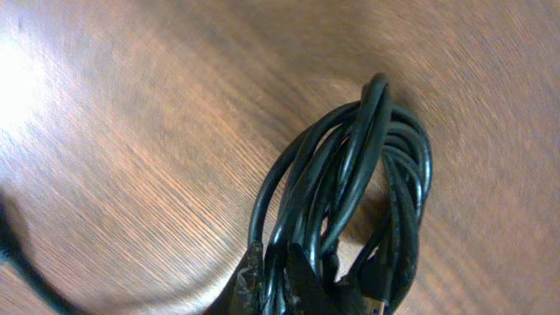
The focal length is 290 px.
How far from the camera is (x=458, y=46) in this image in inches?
6.63

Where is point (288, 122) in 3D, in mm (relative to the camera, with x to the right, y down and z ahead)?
(4, -21, 169)

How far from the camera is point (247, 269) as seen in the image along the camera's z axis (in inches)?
2.89

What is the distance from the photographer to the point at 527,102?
0.576 ft

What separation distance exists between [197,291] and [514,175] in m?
0.22

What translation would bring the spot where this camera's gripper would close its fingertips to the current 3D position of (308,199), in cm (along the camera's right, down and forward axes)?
(1.2, -1.8, 1.5)

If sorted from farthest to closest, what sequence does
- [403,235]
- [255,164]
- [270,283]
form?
[255,164] → [403,235] → [270,283]

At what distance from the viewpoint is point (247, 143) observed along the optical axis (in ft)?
0.56

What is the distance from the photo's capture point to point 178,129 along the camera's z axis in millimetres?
166

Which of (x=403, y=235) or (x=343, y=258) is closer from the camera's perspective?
(x=403, y=235)

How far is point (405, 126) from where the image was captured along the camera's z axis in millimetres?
148

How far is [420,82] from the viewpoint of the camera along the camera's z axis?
0.17m

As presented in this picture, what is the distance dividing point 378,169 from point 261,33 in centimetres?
10.6

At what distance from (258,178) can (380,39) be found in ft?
0.36

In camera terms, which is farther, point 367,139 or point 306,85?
point 306,85

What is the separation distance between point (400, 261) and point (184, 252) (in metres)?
0.13

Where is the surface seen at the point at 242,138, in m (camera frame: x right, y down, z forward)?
(-0.023, -0.012, 0.169)

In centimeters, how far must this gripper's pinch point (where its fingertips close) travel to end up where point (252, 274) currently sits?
2.5

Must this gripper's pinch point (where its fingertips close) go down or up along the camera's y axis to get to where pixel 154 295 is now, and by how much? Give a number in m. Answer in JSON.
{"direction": "down", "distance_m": 0.054}

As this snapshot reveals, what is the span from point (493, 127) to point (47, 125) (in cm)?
26.7

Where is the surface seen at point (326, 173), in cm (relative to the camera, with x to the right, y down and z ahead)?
(1.9, 0.6, 11.7)

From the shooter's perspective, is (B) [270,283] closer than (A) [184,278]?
Yes

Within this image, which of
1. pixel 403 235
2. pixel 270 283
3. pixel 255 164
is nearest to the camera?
pixel 270 283

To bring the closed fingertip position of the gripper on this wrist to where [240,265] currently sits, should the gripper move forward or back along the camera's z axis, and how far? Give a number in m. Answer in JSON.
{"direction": "back", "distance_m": 0.020}

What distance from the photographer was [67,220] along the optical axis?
0.556 feet

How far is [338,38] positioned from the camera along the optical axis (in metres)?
0.16

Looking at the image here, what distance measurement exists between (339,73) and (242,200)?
0.314 ft
